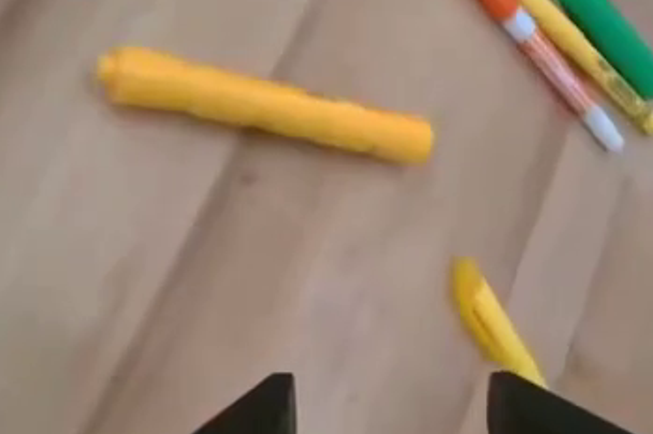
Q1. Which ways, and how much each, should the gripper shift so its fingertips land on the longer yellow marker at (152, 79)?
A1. 7.0 centimeters to the left, 5.6 centimeters up and 10.5 centimeters forward.

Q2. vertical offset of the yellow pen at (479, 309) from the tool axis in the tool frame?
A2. 3.8 centimeters down.

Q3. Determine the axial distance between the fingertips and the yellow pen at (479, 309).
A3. 14.9 centimeters.

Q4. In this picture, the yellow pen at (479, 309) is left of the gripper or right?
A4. Right.

